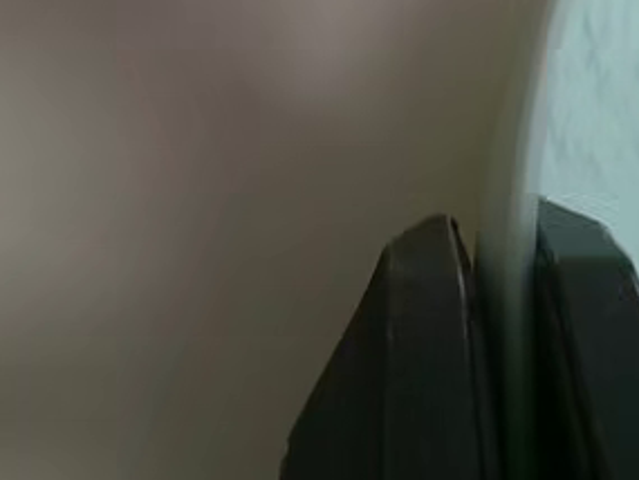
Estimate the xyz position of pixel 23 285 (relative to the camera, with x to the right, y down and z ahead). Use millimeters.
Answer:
(-33, 5, 102)

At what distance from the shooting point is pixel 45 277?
4.04 inches

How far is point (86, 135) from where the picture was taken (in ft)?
0.352

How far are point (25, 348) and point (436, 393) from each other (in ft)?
0.172

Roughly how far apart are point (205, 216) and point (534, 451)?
0.053 m

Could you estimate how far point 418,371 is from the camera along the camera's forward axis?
68 mm

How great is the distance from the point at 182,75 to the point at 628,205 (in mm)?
61

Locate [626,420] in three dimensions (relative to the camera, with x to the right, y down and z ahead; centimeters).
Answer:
(2.2, 1.3, 6.3)

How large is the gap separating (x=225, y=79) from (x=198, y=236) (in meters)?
0.021

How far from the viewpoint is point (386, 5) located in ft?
0.409

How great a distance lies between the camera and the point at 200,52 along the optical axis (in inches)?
4.49

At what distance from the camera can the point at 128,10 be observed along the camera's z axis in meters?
0.112

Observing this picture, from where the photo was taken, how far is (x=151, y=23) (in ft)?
0.370

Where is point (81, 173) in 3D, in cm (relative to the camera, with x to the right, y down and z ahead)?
(-2.8, -0.8, 10.6)

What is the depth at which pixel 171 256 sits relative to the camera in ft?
0.351

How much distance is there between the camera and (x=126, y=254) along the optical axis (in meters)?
0.106
